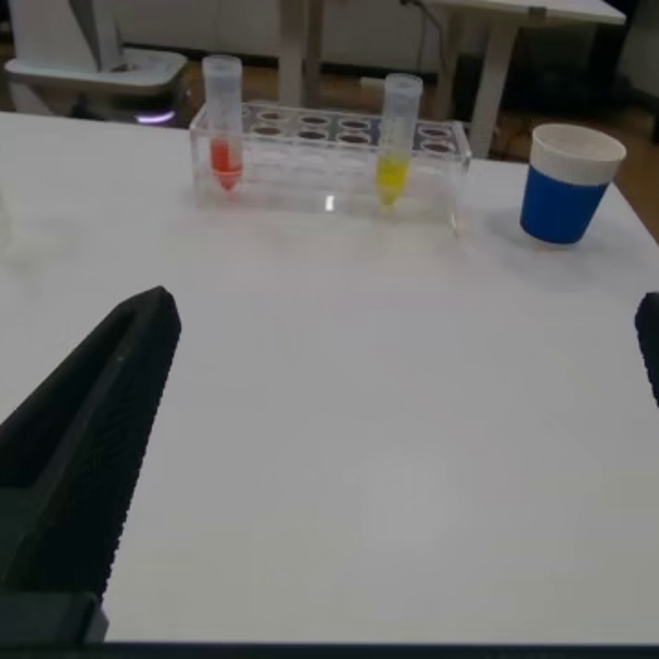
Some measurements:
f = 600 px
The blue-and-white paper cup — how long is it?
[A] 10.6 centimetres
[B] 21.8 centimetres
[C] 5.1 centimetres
[A]
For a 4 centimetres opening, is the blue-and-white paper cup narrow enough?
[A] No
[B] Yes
[A]
